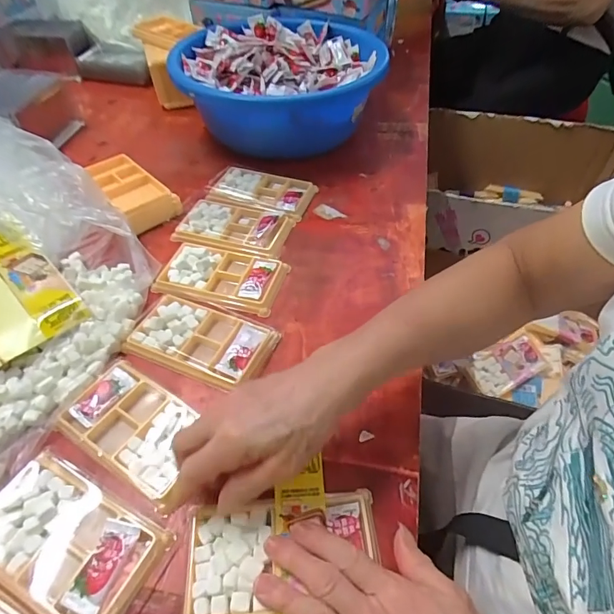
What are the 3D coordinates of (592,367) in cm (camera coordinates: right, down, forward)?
(16.9, 3.6, 25.0)

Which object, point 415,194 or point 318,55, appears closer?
point 415,194

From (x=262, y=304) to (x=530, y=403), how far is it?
51.4cm

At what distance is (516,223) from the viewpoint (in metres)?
0.800

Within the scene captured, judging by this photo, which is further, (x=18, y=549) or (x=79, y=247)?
(x=79, y=247)

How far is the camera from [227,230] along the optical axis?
542 mm

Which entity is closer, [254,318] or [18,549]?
[18,549]

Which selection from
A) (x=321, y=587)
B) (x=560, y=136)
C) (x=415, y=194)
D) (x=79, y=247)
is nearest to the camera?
(x=321, y=587)

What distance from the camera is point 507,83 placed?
3.602 feet

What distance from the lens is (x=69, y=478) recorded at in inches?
13.51

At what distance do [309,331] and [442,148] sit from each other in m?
0.806

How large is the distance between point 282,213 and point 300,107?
0.453 feet

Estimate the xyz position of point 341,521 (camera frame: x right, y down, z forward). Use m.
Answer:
(0.026, 0.159, 0.320)

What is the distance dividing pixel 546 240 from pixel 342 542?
0.269 metres

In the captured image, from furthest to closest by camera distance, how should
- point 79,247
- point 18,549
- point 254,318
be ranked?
point 79,247 > point 254,318 > point 18,549

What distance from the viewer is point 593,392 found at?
0.806 feet

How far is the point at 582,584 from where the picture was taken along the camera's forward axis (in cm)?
22.5

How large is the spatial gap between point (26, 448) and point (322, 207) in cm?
42.0

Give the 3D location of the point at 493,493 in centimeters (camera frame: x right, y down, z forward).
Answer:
(16.7, 16.7, 38.4)

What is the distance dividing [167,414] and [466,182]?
97.1 cm

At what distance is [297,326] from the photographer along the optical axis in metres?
0.456

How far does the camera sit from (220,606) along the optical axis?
289 mm

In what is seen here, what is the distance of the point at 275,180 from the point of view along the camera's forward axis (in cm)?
62.1
